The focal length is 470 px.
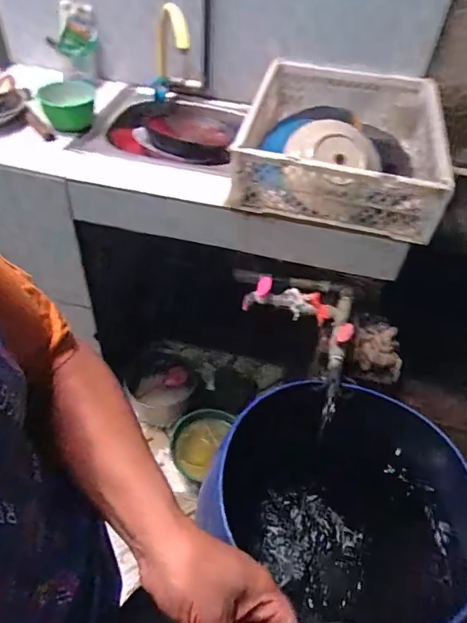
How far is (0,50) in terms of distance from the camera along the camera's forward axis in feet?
4.26

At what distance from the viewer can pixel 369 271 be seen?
997 millimetres

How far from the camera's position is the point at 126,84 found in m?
1.27

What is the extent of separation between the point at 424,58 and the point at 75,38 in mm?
914

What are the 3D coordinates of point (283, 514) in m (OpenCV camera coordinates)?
(0.101, 0.416, 0.961)

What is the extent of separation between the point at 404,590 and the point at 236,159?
36.73 inches

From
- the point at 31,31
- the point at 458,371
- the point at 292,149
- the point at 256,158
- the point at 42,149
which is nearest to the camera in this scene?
the point at 256,158

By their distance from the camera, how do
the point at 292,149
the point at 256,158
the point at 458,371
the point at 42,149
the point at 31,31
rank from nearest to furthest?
the point at 256,158 → the point at 292,149 → the point at 42,149 → the point at 31,31 → the point at 458,371

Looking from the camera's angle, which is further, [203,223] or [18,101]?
[18,101]

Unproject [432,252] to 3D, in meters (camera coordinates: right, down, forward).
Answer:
(0.666, -0.199, 1.571)

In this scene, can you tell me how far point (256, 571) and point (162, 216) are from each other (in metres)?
0.79

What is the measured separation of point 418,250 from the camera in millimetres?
1586

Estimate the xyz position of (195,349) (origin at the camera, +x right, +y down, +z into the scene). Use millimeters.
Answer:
(-147, 150, 1829)

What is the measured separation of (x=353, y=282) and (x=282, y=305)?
0.555 ft

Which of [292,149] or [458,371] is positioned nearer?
[292,149]

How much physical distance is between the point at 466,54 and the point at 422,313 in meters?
0.82

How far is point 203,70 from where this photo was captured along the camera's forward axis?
126.8 centimetres

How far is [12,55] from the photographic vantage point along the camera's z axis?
51.34 inches

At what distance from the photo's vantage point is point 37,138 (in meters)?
1.09

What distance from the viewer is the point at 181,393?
5.312ft

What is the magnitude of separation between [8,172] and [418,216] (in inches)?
33.51

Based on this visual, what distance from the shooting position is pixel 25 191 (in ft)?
3.33

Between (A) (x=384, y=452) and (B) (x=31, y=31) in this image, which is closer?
(A) (x=384, y=452)
